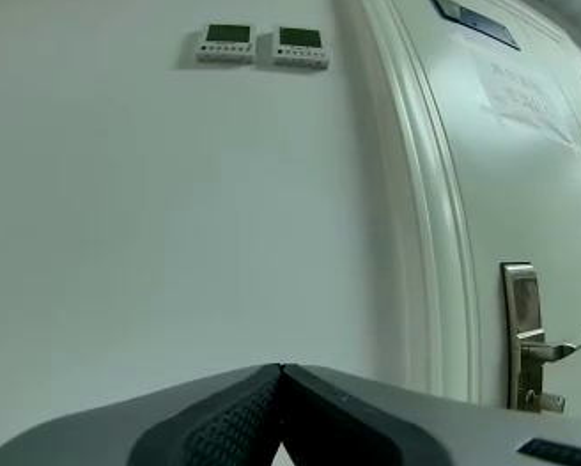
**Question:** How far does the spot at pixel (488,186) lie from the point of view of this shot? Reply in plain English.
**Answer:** The spot at pixel (488,186) sits about 36.9cm away.

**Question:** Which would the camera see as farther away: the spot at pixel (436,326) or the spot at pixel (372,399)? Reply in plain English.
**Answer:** The spot at pixel (436,326) is the farther one.

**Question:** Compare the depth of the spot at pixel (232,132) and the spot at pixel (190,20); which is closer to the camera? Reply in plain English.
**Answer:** The spot at pixel (232,132), I think.

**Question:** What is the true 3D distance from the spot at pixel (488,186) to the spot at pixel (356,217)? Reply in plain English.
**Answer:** About 24.6cm.

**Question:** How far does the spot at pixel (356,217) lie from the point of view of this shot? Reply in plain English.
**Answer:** I'd say 31.2cm.

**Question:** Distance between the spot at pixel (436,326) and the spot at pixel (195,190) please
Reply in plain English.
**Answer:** Approximately 30.6cm.

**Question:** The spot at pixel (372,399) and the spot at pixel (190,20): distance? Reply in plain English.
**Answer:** roughly 55.5cm

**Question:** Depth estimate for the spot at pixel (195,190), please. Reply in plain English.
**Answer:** 29.1cm or so.

